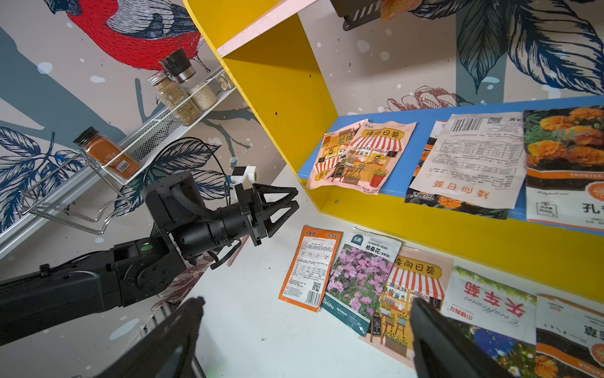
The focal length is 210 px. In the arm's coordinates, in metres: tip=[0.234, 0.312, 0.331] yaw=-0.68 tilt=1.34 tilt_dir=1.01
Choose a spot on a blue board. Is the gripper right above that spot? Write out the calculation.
Blue board: at (395, 188)
Going straight down, the gripper lands: below the image
Offset right in the image ≈ 0.076 m
Offset up in the image ≈ 0.213 m
Image right, in the arm's axes = (cos(yaw), sin(yaw)) = (cos(-0.68), sin(-0.68)) = (0.778, -0.629)
Image up, in the arm's axes = (-sin(yaw), cos(yaw)) = (0.629, 0.778)
Move = offset right × image right + offset up × image up = 0.076 × (0.778, -0.629) + 0.213 × (0.629, 0.778) = (0.193, 0.118) m
New position = tip + move = (0.234, 0.312) + (0.193, 0.118) = (0.427, 0.430) m
Distance to move = √(0.193² + 0.118²) = 0.226 m
Lined up (within 0.02 m)? 0.226 ≥ 0.02, so no
